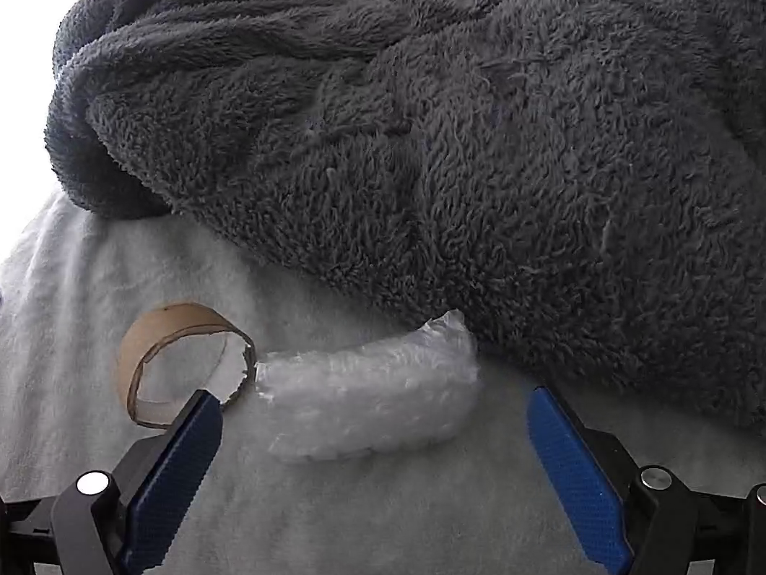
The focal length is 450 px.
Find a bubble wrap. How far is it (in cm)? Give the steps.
Position in the image: (401, 392)
Endpoints: (264, 421), (477, 368)
Size in the image = sqrt((477 - 264)^2 + (421 - 368)^2) = 219 px
Real size: about 6.5 cm
Depth = focal length * real size / size in the image = 450 * 6.5 / 219 = 13.4 cm
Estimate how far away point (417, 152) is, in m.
0.150
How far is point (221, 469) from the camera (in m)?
0.137
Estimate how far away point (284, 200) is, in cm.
16.2
